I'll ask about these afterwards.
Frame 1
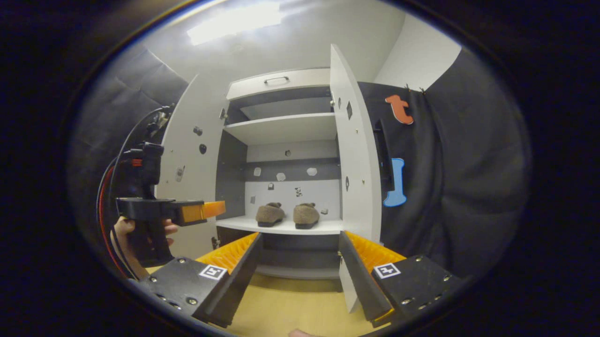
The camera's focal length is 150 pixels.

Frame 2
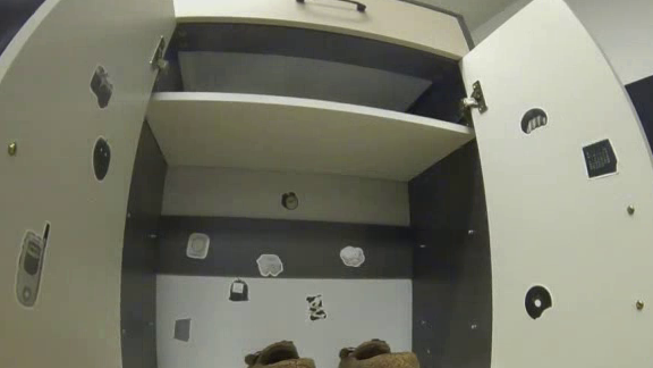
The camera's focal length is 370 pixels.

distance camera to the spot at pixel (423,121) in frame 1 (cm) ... 75.1
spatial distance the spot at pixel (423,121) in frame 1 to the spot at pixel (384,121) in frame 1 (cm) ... 35.6
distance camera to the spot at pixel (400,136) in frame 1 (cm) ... 77.9
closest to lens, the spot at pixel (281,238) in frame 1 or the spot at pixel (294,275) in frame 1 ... spot at pixel (294,275) in frame 1
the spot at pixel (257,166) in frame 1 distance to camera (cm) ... 78.3
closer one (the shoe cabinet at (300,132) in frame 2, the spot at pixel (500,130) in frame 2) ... spot at pixel (500,130) in frame 2
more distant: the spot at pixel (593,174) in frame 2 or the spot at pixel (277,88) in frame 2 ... spot at pixel (277,88) in frame 2
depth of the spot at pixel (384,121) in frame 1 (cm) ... 81.0
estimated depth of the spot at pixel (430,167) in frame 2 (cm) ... 66.3
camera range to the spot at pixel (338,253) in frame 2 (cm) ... 66.1
